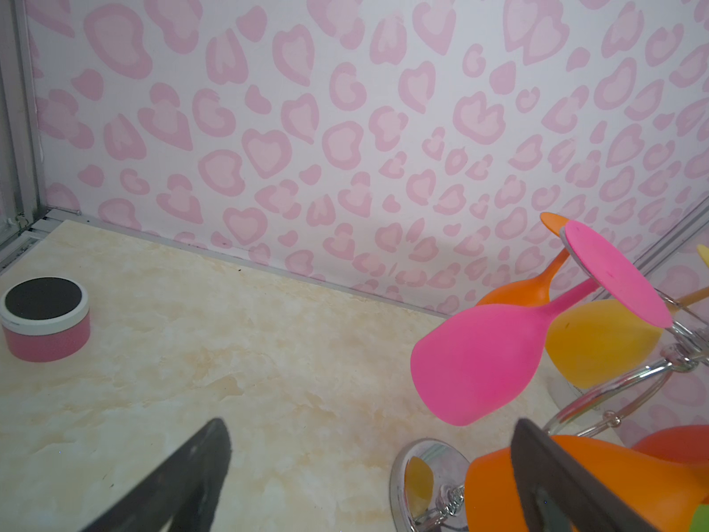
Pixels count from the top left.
end effector tip to the small pink tin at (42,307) distance - 36.7 centimetres
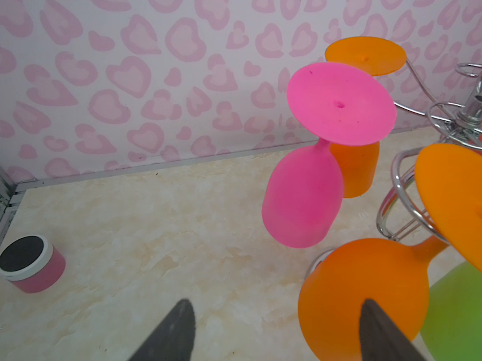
end effector tip to the small pink tin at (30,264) distance - 44.9 centimetres
